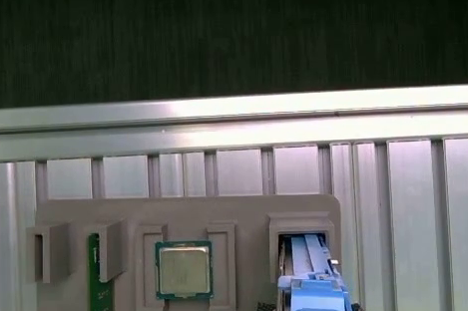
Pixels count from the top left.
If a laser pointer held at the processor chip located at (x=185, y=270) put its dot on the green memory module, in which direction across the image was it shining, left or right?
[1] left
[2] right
1

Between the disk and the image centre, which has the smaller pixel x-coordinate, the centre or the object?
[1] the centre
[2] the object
1

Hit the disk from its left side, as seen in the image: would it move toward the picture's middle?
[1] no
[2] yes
1

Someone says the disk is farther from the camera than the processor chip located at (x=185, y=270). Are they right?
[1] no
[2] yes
1

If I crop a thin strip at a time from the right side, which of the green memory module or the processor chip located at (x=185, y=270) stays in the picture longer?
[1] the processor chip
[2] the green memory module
2

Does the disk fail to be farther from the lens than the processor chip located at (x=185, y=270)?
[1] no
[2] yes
2

